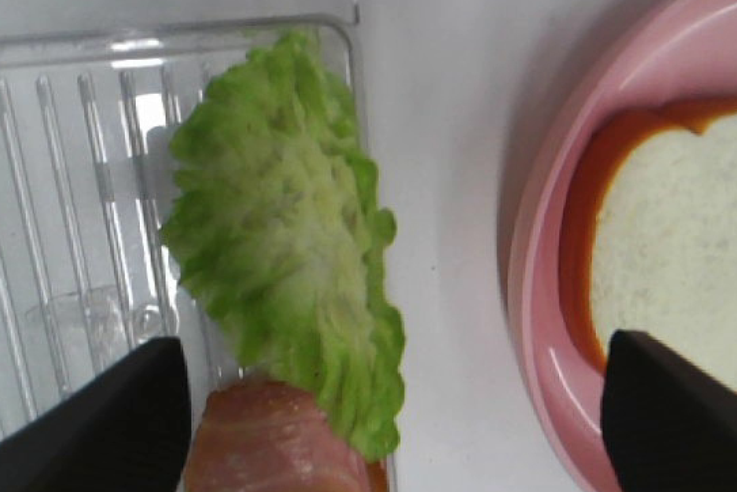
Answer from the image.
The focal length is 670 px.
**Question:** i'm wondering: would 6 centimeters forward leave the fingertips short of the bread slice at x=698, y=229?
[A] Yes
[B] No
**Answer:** [A] Yes

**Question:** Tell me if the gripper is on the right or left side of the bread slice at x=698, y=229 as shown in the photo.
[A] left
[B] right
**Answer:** [A] left

